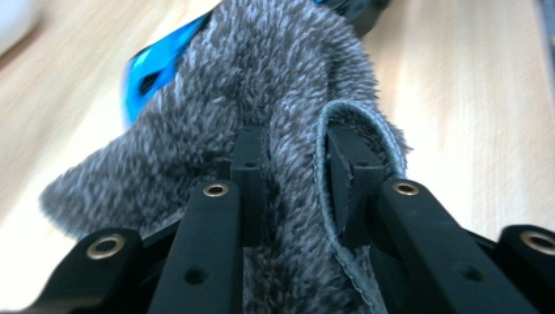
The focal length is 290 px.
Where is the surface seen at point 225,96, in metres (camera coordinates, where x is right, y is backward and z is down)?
(-0.020, -0.109, -0.024)

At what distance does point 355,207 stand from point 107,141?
0.132 meters

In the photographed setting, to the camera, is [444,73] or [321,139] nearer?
[321,139]

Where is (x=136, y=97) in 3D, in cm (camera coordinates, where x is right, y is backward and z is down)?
(-6.7, -13.4, -2.8)

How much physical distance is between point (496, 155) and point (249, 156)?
12.6 cm

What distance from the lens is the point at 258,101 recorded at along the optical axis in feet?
0.360

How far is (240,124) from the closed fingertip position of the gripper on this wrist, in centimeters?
2.2

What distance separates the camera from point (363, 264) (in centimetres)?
8.5

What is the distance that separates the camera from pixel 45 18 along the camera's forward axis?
0.655 ft

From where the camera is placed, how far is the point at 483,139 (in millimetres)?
142

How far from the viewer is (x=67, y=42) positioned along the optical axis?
18.8cm

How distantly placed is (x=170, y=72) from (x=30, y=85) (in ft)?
0.349

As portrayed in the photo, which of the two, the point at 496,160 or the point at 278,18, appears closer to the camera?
the point at 278,18

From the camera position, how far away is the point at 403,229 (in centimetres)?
6.1

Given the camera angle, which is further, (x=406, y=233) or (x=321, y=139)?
(x=321, y=139)

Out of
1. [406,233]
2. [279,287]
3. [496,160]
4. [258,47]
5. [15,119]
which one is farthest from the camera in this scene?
[15,119]

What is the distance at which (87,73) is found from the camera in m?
0.173

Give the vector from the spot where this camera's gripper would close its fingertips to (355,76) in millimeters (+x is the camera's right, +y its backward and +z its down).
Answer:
(25, -3, -27)

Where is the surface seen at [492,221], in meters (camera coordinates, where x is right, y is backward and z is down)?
(0.093, -0.122, 0.028)

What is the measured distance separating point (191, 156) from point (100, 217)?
4.0 centimetres

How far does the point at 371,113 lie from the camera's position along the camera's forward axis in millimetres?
102

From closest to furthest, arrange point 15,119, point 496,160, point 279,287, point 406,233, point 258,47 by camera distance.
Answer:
1. point 406,233
2. point 279,287
3. point 258,47
4. point 496,160
5. point 15,119

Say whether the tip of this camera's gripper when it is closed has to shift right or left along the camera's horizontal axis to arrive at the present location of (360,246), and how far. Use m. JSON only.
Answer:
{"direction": "right", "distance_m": 0.021}

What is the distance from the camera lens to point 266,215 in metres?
0.092

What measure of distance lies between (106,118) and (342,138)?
0.434ft

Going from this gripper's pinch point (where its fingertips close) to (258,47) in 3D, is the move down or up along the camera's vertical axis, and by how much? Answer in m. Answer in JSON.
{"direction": "up", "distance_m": 0.037}

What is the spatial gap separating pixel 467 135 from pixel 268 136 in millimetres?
108
